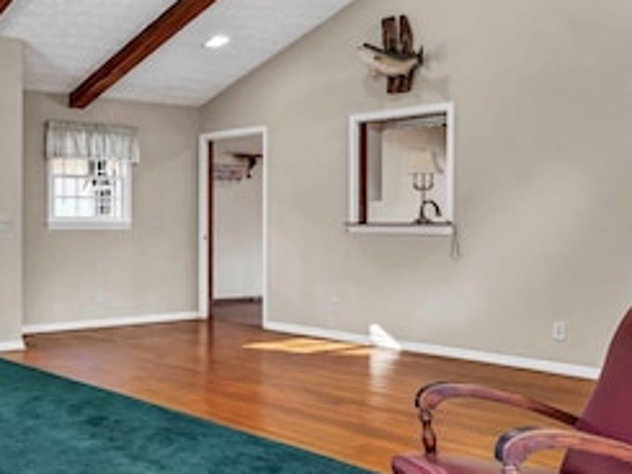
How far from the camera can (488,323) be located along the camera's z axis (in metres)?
6.48

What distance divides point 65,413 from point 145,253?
14.0 ft

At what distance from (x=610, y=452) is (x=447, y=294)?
15.3ft

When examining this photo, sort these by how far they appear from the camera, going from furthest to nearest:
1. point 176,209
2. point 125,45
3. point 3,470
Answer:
point 176,209 → point 125,45 → point 3,470

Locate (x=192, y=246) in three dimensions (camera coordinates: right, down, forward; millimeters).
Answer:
(-1423, 104, 8864)

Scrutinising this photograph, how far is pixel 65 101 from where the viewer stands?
770cm

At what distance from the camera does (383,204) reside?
7398 millimetres

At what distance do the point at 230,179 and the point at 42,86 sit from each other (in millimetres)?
3339

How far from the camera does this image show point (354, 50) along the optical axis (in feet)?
23.8

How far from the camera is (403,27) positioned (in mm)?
6850

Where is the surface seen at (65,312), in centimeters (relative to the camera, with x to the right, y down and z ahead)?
(-255, 79, 770)

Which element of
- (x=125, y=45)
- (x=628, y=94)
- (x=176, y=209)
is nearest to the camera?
(x=628, y=94)

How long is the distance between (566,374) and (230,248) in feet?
16.7

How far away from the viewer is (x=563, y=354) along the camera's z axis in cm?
613

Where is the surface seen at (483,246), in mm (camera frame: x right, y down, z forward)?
(1198, 69, 6498)

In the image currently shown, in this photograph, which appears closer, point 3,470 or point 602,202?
point 3,470

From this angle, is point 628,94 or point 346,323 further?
point 346,323

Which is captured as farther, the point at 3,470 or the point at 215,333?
the point at 215,333

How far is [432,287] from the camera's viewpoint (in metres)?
6.83

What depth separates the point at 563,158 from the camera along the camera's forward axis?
610 centimetres

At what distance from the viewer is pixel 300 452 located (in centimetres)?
380

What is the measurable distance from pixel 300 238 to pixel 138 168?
1.96 metres

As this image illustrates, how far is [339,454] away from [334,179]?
13.0ft
